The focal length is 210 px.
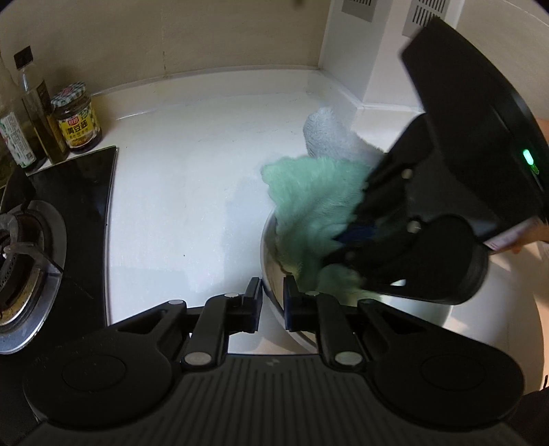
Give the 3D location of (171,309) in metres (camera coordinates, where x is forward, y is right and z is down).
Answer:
(0.080, -0.045, 0.034)

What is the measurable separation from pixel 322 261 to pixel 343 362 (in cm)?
11.7

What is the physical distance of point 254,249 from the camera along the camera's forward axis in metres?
0.187

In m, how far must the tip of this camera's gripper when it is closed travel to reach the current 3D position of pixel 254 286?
0.019

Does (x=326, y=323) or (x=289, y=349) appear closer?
(x=326, y=323)

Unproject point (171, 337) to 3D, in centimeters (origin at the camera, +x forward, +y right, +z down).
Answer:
(6.5, -3.9, 3.9)

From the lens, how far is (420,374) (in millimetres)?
39

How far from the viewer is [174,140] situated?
0.261m

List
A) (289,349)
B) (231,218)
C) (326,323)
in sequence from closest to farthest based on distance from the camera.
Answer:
(326,323) < (289,349) < (231,218)

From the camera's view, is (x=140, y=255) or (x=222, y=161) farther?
(x=222, y=161)

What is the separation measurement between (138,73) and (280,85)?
0.873 ft

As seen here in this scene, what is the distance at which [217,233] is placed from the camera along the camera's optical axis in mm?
191

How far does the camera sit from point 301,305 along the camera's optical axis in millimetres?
95

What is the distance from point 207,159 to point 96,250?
0.548ft

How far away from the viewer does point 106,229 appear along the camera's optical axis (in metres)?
0.173

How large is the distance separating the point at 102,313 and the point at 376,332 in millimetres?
199

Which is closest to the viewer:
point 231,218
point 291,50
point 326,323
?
point 326,323

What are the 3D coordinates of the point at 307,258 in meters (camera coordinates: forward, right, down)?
(0.165, 0.025, 0.022)

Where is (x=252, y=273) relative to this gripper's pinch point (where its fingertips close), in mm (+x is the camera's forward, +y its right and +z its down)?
(45, -20, 2)

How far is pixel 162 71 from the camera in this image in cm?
24.7

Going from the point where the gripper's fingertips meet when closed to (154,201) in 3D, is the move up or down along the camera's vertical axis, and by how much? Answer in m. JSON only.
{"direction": "up", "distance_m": 0.065}

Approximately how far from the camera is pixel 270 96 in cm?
35.7

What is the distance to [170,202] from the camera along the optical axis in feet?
0.666

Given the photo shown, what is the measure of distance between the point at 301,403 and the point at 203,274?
5.79 inches

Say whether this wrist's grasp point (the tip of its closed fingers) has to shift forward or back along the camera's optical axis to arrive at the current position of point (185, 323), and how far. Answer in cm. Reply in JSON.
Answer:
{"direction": "back", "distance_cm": 5.0}

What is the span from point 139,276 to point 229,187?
129 millimetres
